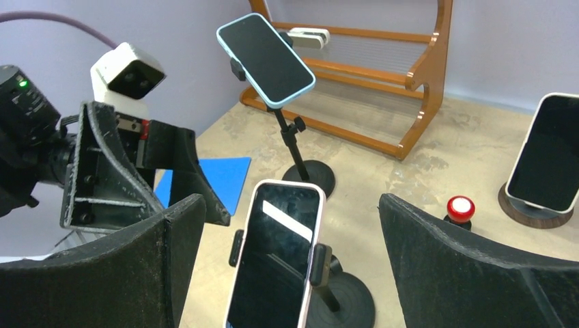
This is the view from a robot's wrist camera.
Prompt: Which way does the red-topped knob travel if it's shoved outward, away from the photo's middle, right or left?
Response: Right.

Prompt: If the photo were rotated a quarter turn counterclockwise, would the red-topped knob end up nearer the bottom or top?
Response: Top.

